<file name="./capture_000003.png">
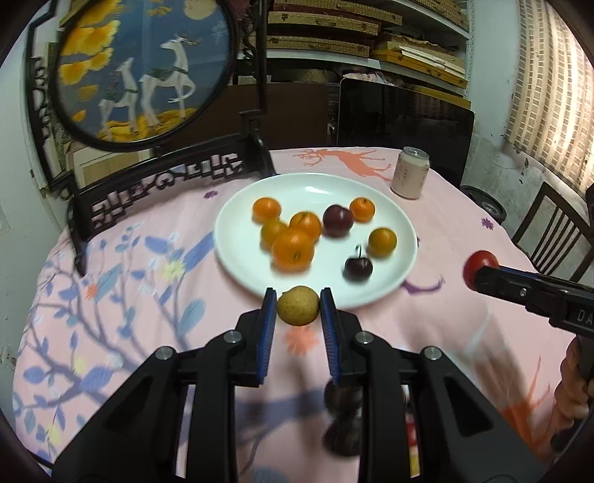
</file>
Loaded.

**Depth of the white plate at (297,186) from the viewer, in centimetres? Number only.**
37.5

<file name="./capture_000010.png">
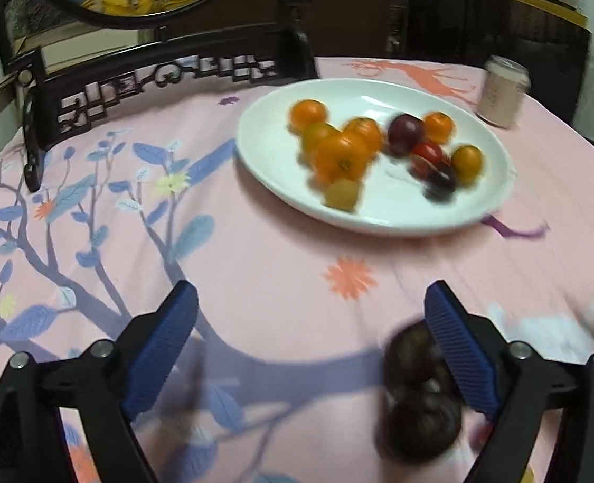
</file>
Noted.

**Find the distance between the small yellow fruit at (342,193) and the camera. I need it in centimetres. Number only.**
22.7

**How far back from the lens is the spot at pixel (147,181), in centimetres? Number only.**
26.7

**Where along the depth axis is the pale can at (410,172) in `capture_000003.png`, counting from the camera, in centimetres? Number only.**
37.4

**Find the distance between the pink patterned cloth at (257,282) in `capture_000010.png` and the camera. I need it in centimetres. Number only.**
20.4

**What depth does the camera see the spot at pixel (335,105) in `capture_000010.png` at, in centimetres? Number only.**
35.2

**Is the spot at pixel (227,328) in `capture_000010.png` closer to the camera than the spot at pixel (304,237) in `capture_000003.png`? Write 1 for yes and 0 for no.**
1

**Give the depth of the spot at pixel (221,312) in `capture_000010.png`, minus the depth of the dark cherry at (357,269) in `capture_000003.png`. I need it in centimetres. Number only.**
-4.8

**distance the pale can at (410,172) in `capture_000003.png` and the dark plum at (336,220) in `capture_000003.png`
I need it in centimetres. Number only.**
20.7

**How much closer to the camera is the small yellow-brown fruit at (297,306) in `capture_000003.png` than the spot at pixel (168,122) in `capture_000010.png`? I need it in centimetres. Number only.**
22.0

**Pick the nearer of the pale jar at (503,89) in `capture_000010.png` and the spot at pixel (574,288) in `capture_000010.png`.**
spot at pixel (574,288) in `capture_000010.png`

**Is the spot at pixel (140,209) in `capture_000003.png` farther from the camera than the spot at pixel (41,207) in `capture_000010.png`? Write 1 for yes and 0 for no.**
1

